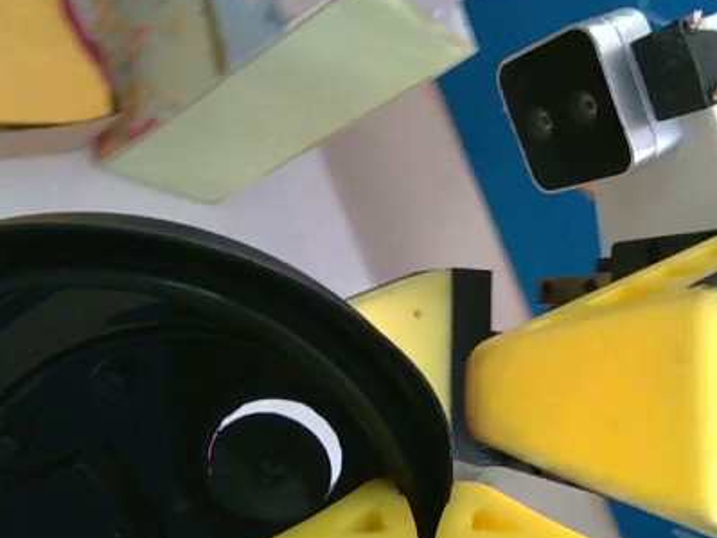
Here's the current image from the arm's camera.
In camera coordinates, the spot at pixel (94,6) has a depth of 58.3 cm.
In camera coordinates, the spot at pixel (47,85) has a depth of 45.6 cm.
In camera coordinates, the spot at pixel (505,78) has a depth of 20.4 cm.
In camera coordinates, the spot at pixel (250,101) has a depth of 48.2 cm.
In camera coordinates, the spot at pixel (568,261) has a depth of 72.9 cm.
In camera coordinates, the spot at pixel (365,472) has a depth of 9.3 cm.
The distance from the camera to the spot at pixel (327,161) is 80.2 cm.
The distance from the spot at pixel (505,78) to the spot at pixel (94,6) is 48.2 cm.
